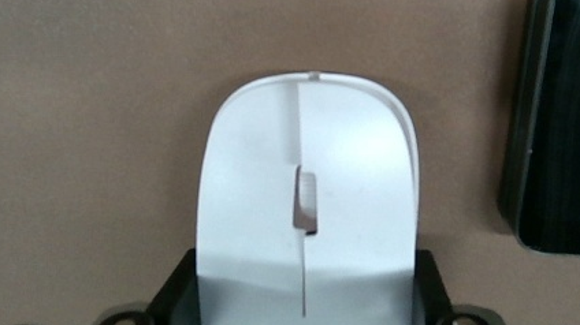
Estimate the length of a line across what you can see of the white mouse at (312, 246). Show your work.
Physical span ≈ 5.4 cm
Edge pixels: (197, 241), (413, 251)
Span in pixels = √((413 - 197)² + (251 - 241)²) = 216 px
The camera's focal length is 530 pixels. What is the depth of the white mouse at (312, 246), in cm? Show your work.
Depth = focal length · physical span / span in pixels = 530 · 5.4 / 216 = 13.2 cm
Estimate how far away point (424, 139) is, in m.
0.147
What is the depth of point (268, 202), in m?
0.129
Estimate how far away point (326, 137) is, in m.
0.127
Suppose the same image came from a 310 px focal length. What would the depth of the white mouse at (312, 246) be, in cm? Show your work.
Depth = focal length · physical span / span in pixels = 310 · 5.4 / 216 = 7.8 cm
